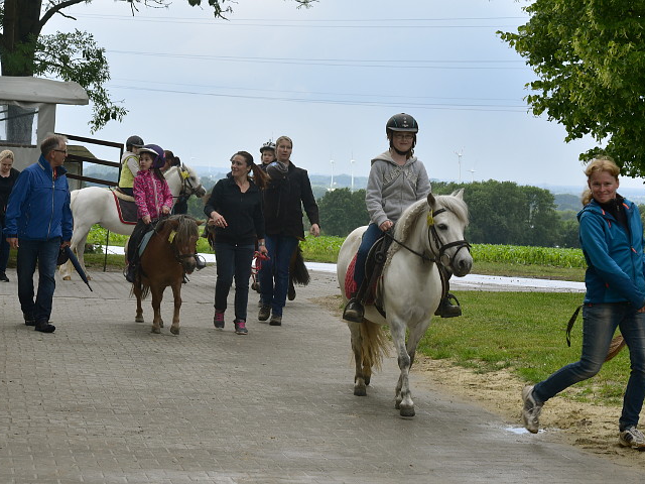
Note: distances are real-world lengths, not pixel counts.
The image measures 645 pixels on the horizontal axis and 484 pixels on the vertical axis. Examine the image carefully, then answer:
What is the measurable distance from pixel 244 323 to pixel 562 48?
14276 mm

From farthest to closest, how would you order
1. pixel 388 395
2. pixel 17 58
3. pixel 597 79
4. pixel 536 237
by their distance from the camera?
1. pixel 536 237
2. pixel 17 58
3. pixel 597 79
4. pixel 388 395

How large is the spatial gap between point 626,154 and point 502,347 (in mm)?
10945

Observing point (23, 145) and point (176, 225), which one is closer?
point (176, 225)

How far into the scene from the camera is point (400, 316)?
29.6ft

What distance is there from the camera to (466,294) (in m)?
20.6

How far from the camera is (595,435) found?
26.6 ft

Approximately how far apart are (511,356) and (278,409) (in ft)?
13.6

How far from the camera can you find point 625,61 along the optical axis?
67.4 ft

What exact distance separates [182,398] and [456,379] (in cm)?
325

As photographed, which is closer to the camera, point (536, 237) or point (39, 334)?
point (39, 334)

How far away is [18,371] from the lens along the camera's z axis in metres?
9.68

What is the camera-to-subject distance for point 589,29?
22.0 m

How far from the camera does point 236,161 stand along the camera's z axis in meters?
13.3

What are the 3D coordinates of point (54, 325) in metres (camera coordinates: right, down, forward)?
(-3.27, 1.02, 13.19)

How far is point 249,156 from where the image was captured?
44.1ft

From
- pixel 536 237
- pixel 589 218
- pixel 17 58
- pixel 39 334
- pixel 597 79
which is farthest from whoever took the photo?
pixel 536 237

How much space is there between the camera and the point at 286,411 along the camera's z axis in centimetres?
854

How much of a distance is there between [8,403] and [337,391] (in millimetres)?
2960

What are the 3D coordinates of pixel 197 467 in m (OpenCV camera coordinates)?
(-0.75, 1.35, 6.46)

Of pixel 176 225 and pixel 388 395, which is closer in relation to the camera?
pixel 388 395

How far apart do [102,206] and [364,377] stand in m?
11.0

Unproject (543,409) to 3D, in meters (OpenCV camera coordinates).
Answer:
(1.90, 1.44, 9.22)
